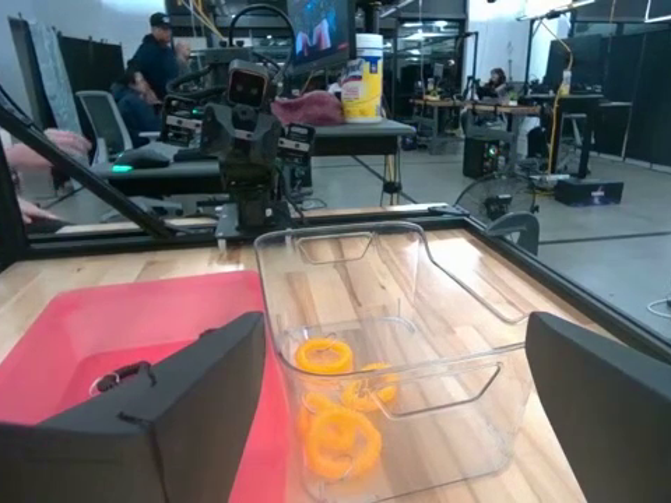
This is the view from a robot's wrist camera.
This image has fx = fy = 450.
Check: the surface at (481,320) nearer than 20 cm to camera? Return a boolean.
false
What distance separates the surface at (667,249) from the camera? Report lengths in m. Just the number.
2.91
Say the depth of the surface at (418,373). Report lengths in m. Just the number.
0.25
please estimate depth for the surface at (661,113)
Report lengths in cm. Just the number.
452
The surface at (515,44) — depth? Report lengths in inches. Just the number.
195
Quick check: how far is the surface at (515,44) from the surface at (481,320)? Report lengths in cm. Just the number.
540
